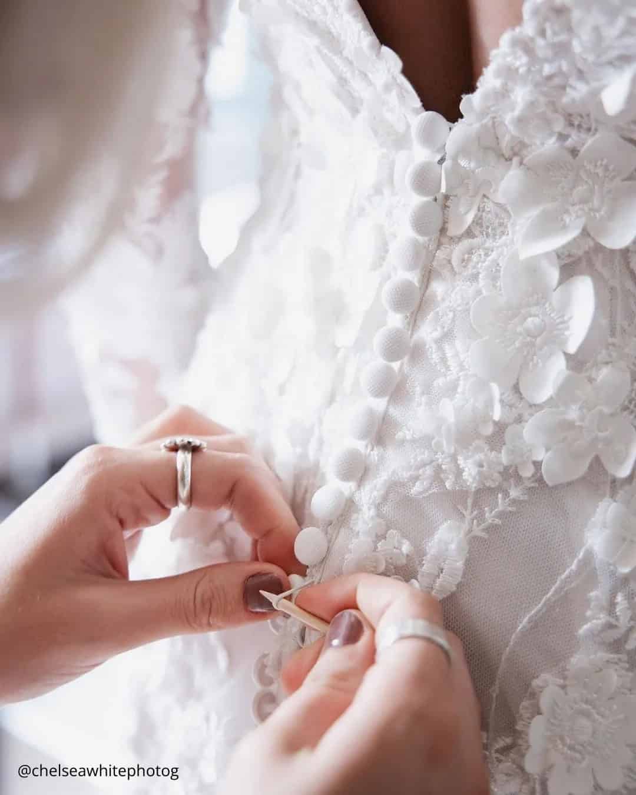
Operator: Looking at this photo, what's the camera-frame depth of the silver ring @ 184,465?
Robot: 0.391 m.
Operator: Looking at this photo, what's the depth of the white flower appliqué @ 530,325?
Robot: 0.340 m.
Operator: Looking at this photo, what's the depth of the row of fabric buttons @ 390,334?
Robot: 0.355 m.
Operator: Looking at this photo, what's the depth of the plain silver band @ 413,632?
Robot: 0.315 m.
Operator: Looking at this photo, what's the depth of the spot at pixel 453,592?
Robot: 0.345 m.
